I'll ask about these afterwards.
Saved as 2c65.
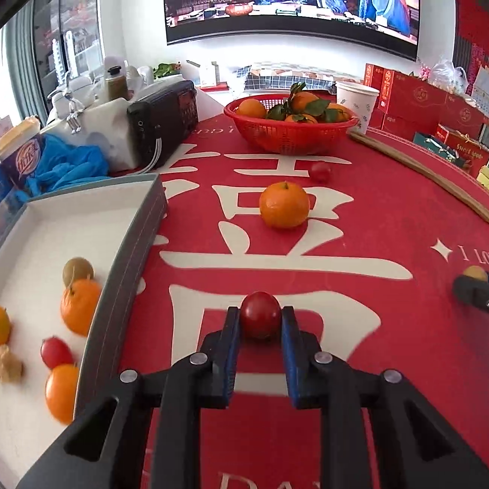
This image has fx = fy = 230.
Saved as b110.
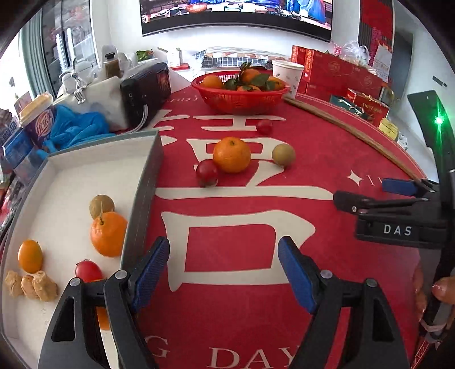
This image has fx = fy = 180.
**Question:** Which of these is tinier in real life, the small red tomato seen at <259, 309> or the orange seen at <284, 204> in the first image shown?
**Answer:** small red tomato

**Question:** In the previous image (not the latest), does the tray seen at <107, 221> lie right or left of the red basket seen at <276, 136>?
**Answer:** left

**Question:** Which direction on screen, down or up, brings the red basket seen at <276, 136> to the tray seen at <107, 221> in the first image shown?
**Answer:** down

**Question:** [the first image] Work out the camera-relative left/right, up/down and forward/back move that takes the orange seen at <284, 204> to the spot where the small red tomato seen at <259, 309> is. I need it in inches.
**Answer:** 0.7 left, then 2.4 down, then 1.7 back

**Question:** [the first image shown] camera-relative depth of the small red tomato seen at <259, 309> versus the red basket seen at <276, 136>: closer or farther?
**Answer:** closer

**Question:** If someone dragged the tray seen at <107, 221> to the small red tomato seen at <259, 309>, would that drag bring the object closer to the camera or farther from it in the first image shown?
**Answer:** closer

